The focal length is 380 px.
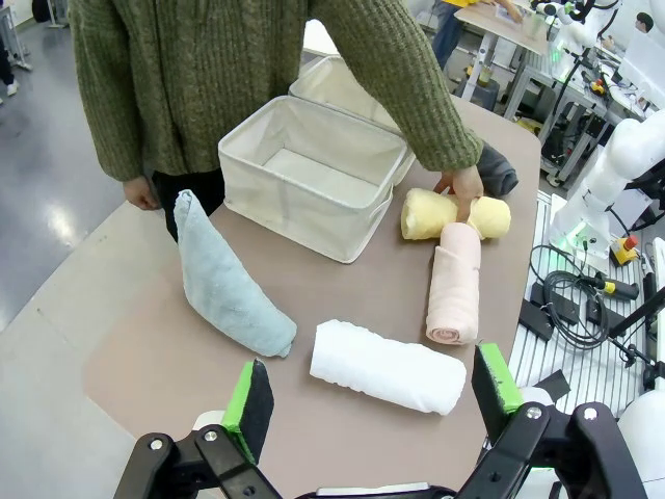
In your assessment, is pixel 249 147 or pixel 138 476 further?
pixel 249 147

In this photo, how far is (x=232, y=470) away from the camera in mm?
79

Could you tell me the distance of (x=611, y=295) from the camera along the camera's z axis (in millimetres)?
857

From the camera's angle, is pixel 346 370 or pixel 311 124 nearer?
pixel 346 370

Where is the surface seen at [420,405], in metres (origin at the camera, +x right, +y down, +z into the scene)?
(0.122, 0.205, 0.471)

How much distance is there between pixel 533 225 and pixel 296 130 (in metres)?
0.570

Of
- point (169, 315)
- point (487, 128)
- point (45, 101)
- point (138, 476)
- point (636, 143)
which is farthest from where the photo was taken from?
point (45, 101)

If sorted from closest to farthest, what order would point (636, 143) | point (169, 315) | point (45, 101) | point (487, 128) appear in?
1. point (169, 315)
2. point (636, 143)
3. point (487, 128)
4. point (45, 101)

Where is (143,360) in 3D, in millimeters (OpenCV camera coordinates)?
(-282, 162, 509)

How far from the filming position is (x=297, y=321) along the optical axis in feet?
1.909

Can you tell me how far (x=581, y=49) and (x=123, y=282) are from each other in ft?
9.887

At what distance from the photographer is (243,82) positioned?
631 mm

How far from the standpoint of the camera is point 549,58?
210.8 cm

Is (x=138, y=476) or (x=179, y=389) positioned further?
(x=179, y=389)

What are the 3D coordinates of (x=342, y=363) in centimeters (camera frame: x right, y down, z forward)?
(1.6, 14.2, 47.5)

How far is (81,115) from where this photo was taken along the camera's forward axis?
2247mm

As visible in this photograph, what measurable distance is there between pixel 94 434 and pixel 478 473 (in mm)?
1551

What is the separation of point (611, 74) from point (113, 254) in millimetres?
3450

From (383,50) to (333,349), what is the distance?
1.470 ft

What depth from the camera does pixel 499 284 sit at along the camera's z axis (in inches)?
26.32

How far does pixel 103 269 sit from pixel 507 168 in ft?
5.509

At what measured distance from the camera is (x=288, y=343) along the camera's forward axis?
1.756ft

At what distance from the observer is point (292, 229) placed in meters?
0.646
